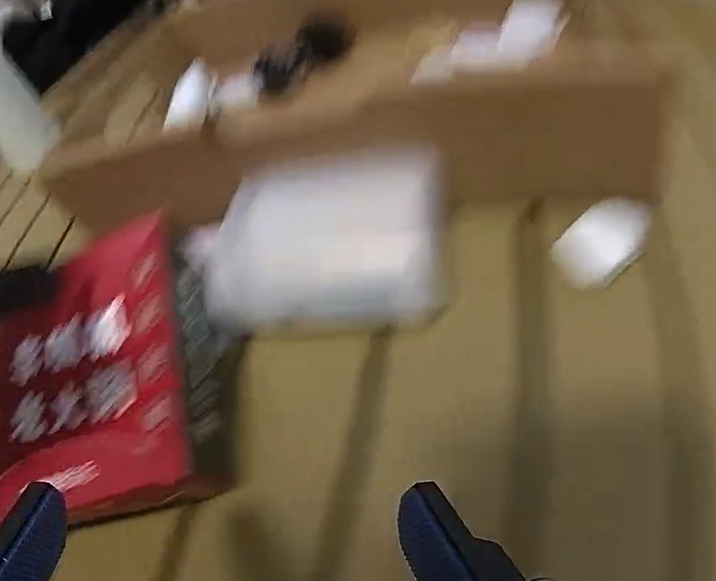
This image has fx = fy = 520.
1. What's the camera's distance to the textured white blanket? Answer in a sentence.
I can't find the textured white blanket in this picture.
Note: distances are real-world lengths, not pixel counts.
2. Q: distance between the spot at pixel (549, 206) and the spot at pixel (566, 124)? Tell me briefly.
Roughly 4.1 cm in a straight line.
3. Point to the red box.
(82, 385)
